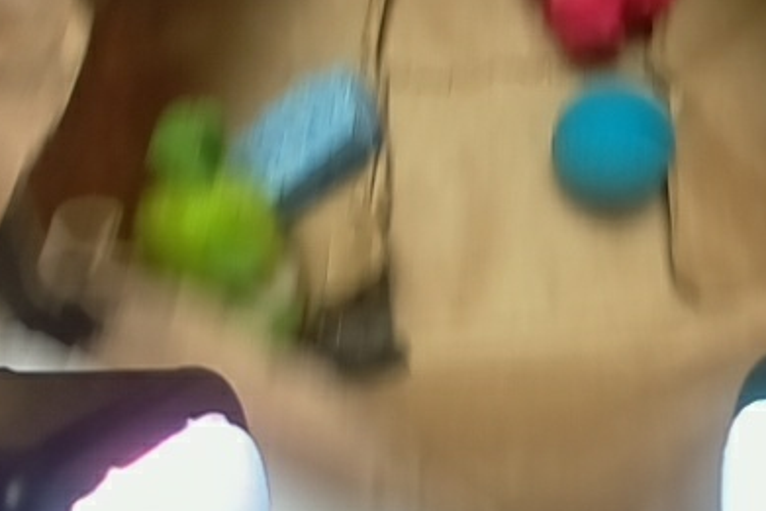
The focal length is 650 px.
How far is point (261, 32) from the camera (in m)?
0.237
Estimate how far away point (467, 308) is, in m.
0.227
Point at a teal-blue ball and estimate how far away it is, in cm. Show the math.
Position in the image: (614, 132)
Opposite edges: (553, 144), (672, 144)
Apparent span = 672 - 553 = 119 px
True span ≈ 3.8 cm
Distance = focal length · true span / apparent span = 650 · 3.8 / 119 = 20.8 cm
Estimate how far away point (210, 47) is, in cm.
23.7
